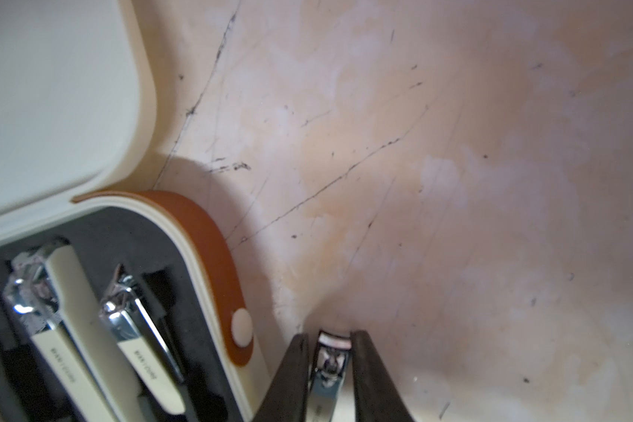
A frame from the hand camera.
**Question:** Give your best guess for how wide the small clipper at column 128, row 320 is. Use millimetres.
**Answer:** ~14 millimetres

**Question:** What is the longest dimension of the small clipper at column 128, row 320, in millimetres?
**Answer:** ~52 millimetres

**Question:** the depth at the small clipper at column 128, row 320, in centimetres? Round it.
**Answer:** ~8 centimetres

